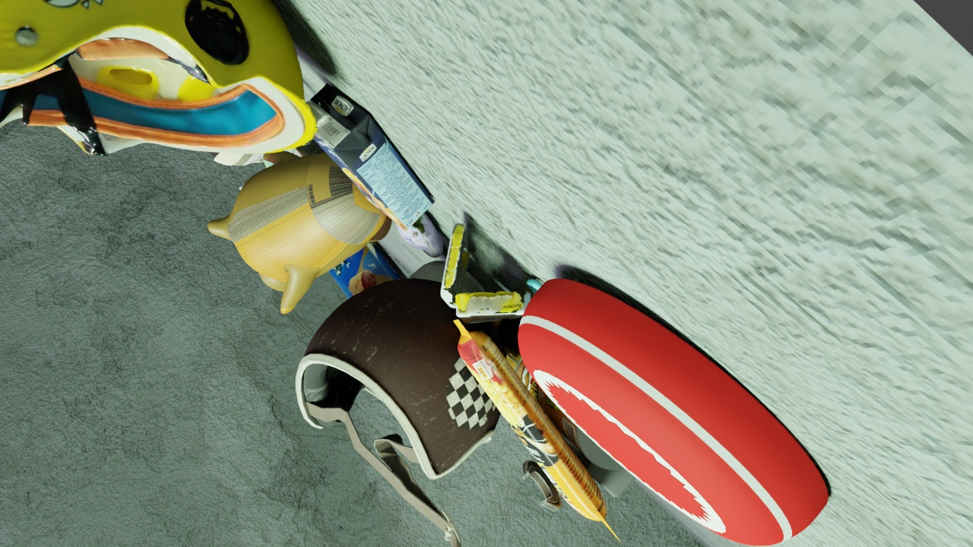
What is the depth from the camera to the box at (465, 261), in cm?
63.6
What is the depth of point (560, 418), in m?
0.661
